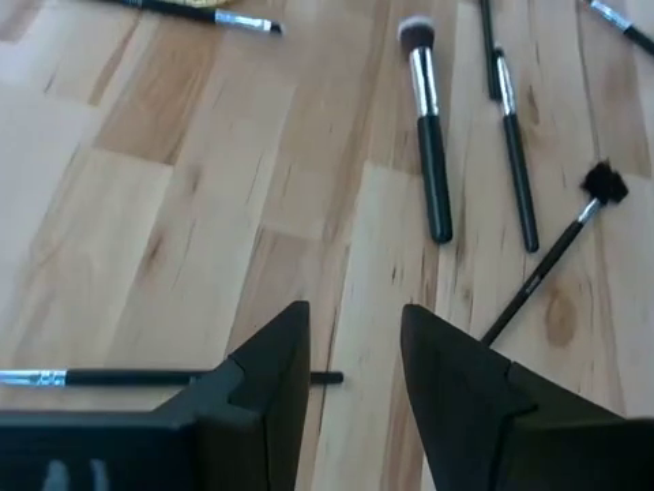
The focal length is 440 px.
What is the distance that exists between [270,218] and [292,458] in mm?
139

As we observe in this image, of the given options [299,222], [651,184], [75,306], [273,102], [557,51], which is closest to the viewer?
[75,306]

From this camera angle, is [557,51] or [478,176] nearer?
[478,176]

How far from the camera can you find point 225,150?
215mm

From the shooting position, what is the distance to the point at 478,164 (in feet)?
0.800

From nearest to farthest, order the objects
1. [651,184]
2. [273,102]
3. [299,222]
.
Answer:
[299,222] < [273,102] < [651,184]

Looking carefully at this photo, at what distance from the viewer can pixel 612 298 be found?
0.750ft

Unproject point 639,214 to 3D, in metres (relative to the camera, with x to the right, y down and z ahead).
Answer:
(0.181, -0.018, 0.254)

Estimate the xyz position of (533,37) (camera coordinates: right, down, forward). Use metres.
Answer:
(0.138, -0.139, 0.294)

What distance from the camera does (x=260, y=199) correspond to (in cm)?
20.9

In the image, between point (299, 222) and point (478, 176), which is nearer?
point (299, 222)

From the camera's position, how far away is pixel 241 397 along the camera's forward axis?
61 mm

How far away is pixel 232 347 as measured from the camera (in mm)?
181

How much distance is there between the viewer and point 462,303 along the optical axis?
210 mm

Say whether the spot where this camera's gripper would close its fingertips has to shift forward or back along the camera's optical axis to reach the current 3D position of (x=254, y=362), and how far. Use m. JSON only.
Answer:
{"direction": "back", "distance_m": 0.038}

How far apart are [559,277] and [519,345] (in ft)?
0.151

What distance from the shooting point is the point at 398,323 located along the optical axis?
200 mm

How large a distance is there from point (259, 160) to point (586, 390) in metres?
0.190

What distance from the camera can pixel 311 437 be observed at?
0.572ft

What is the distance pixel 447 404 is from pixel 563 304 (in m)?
0.172

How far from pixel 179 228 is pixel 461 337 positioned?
14.5 centimetres

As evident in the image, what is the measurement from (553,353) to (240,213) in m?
0.163

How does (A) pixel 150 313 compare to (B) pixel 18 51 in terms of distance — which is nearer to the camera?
(A) pixel 150 313

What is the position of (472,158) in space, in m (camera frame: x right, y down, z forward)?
(0.080, -0.048, 0.244)

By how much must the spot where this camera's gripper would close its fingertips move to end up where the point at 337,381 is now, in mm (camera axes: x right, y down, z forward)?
(-5, 36, 73)

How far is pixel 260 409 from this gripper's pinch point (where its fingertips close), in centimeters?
5.6

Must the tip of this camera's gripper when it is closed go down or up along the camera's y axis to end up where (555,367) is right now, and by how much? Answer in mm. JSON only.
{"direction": "down", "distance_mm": 38}
